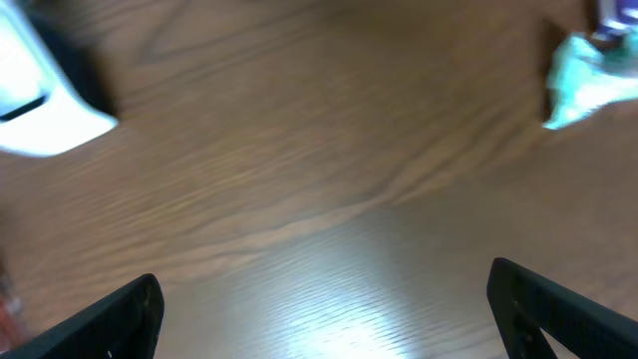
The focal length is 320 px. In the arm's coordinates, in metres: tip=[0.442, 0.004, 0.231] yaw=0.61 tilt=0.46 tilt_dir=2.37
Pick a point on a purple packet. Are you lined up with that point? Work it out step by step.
Purple packet: pixel (614, 24)
Spot straight below the gripper: (338, 217)
Gap right in the picture ≈ 0.236 m
Gap up in the picture ≈ 0.173 m
Picture right, in the arm's axes = (cos(yaw), sin(yaw)) = (cos(0.61), sin(0.61)) = (0.820, 0.573)
Picture up, in the arm's axes = (-sin(yaw), cos(yaw)) = (-0.573, 0.820)
Move = gap right * picture right + gap up * picture up = 0.236 * (0.820, 0.573) + 0.173 * (-0.573, 0.820) = (0.094, 0.277) m
New position = tip + move = (0.442, 0.004) + (0.094, 0.277) = (0.536, 0.281) m
Distance to move = sqrt(0.094^2 + 0.277^2) = 0.293 m
Lined up (within 0.02 m)? 0.293 >= 0.02, so no
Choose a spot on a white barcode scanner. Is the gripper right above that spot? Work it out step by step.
White barcode scanner: pixel (56, 109)
Spot straight below the gripper: (338, 217)
Gap right in the picture ≈ -0.249 m
Gap up in the picture ≈ 0.098 m
Picture right, in the arm's axes = (cos(yaw), sin(yaw)) = (cos(0.61), sin(0.61)) = (0.820, 0.573)
Picture up, in the arm's axes = (-sin(yaw), cos(yaw)) = (-0.573, 0.820)
Move = gap right * picture right + gap up * picture up = -0.249 * (0.820, 0.573) + 0.098 * (-0.573, 0.820) = (-0.260, -0.062) m
New position = tip + move = (0.442, 0.004) + (-0.260, -0.062) = (0.182, -0.058) m
Distance to move = sqrt((-0.260)^2 + (-0.062)^2) = 0.267 m
Lined up (within 0.02 m)? 0.267 >= 0.02, so no
